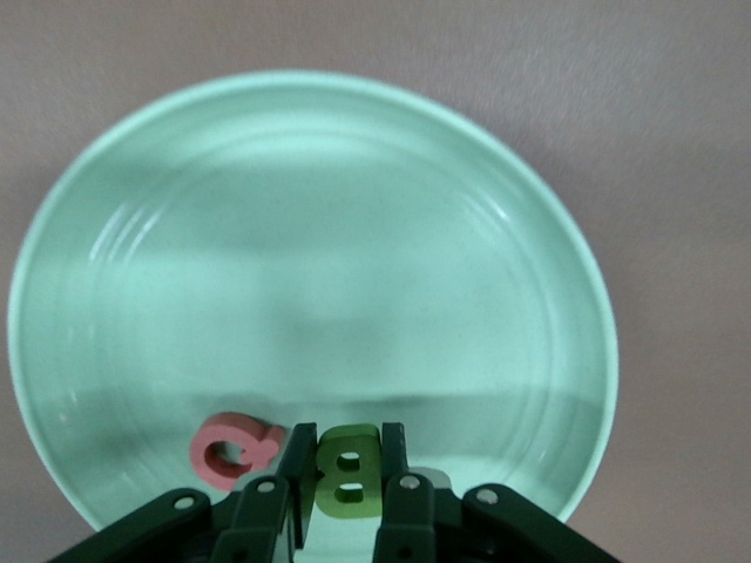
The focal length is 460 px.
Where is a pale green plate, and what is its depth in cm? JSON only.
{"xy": [305, 235], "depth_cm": 15.5}
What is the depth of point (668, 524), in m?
0.184
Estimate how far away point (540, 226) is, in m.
0.134
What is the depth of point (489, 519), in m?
0.101
